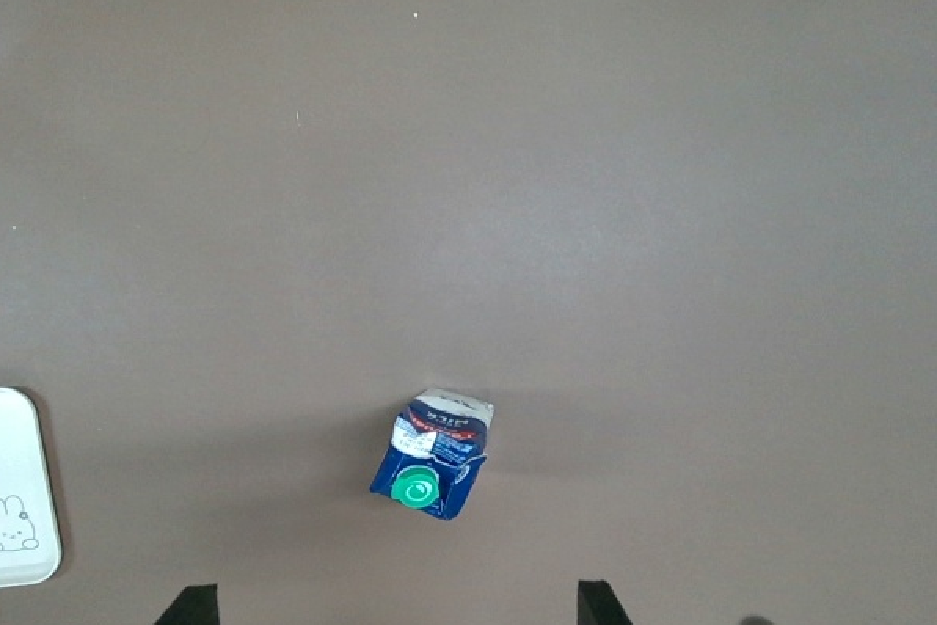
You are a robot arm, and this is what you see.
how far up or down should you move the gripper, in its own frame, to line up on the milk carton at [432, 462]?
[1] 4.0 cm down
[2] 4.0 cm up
1

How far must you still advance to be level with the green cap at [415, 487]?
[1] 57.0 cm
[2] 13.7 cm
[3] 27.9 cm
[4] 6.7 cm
3

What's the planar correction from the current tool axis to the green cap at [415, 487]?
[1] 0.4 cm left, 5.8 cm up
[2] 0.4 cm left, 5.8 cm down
2

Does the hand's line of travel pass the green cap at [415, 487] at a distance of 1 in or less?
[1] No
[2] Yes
1

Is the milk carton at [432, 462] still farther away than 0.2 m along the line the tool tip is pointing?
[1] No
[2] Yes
2

